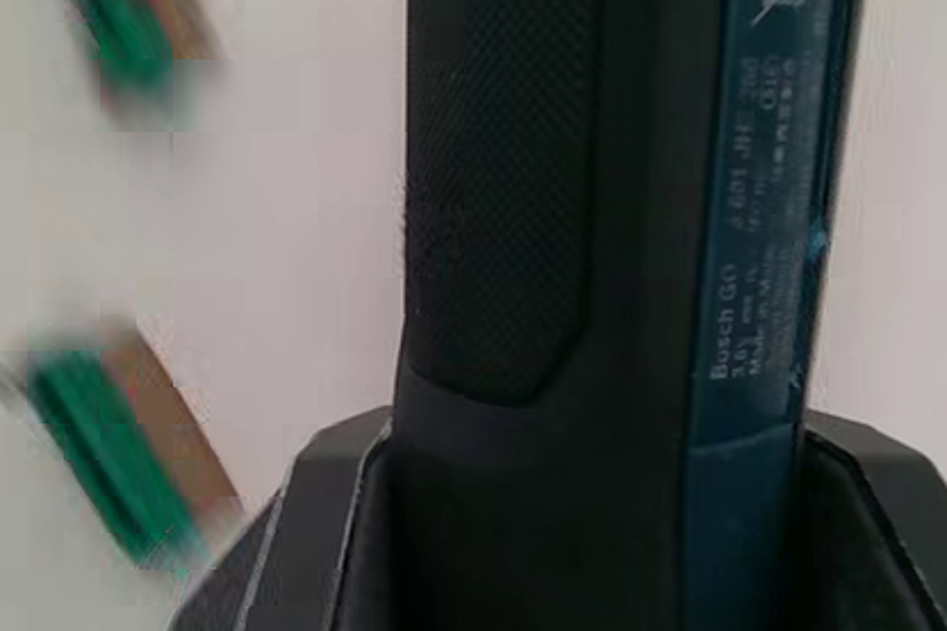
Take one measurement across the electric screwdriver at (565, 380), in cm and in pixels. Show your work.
Actual size ~ 3.3 cm
Edges: (399, 375), (802, 389)
Apparent size = sqrt((802 - 399)**2 + (389 - 375)**2) = 403 px
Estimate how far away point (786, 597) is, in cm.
8.1
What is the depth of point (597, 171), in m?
0.062
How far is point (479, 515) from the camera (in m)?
0.072
